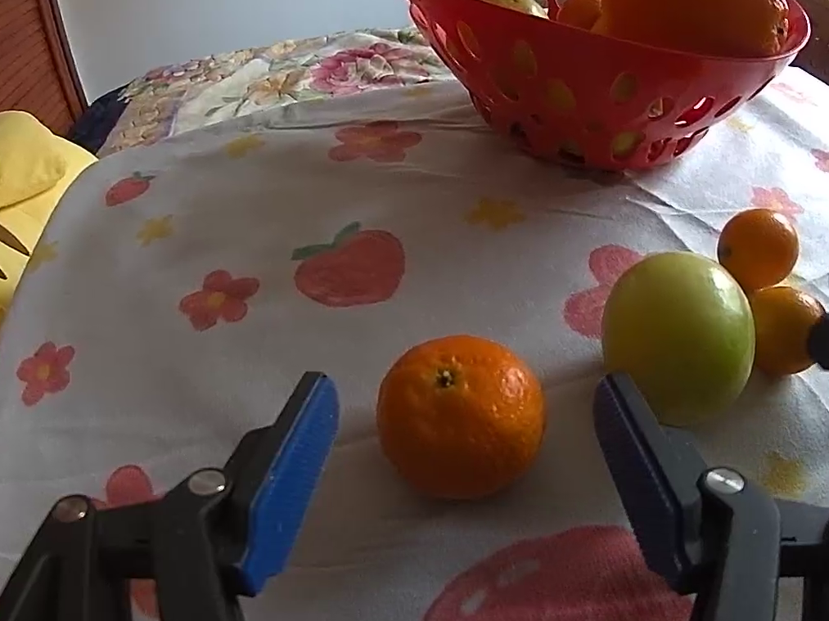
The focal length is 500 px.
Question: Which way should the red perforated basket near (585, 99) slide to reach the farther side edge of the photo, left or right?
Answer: left

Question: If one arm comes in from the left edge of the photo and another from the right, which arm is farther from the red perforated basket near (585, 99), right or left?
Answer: left

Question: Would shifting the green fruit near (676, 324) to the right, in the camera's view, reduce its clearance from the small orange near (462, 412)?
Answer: no

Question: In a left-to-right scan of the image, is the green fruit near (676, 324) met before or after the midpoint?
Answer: after

